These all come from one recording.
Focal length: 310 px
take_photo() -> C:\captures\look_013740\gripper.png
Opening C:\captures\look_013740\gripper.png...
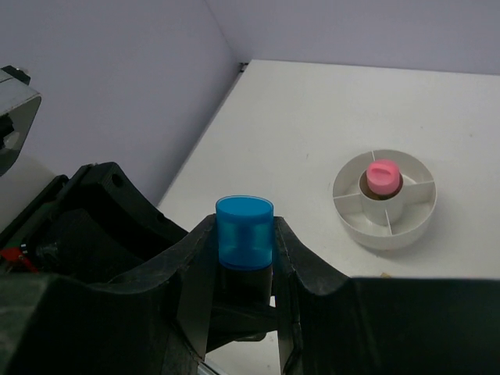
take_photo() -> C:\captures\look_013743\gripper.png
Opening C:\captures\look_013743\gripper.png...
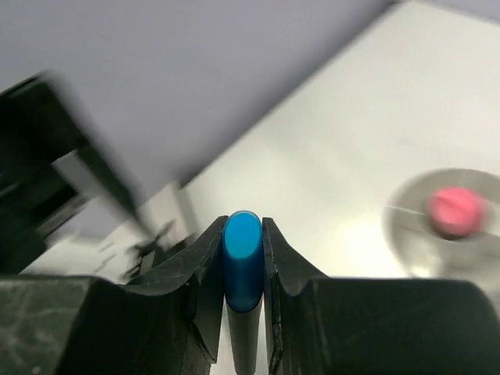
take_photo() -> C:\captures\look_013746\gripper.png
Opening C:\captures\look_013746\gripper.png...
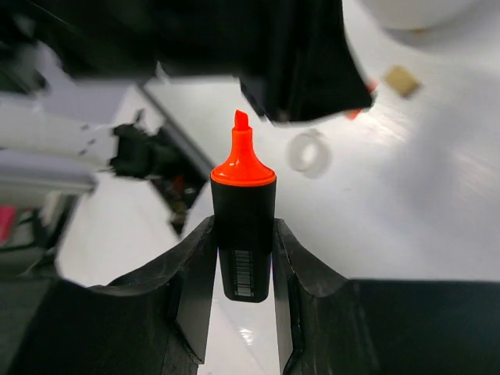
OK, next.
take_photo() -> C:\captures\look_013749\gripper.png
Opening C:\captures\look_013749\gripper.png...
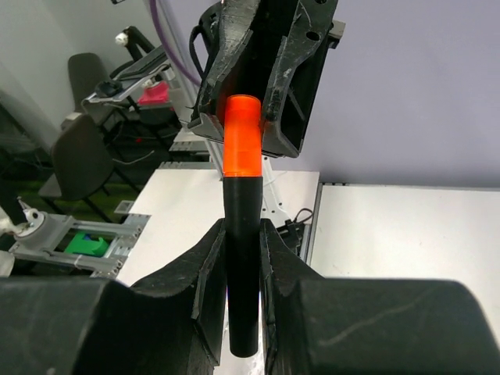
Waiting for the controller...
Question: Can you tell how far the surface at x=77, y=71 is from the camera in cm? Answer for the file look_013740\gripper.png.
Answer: 57.2 centimeters

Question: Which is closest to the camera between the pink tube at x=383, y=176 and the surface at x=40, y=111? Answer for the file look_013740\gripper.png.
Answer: The pink tube at x=383, y=176

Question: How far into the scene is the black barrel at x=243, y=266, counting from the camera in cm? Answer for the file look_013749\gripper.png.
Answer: 12.4 centimeters

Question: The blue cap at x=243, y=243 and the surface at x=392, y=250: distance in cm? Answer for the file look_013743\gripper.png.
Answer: 37.7 centimeters

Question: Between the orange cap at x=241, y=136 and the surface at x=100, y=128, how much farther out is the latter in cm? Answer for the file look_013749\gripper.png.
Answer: 255.0 centimeters

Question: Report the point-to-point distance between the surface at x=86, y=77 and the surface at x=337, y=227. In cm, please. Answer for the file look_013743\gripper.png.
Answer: 54.8 centimeters

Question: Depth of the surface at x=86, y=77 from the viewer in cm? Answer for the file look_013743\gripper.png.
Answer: 58.8 centimeters

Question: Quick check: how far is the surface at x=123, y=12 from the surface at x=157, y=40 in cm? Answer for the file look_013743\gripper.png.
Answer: 7.3 centimeters

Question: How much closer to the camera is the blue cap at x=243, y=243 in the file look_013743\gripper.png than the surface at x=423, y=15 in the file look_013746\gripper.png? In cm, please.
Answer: 18.9 centimeters

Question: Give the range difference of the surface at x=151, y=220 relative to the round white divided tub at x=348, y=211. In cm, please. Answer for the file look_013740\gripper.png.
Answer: -35.6 centimeters

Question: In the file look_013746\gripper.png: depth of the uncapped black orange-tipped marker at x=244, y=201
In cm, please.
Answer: 12.6 centimeters

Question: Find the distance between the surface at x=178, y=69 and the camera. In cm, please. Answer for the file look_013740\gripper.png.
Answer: 75.9 centimeters

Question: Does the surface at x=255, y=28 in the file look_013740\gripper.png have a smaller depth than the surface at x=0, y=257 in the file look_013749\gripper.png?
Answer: Yes

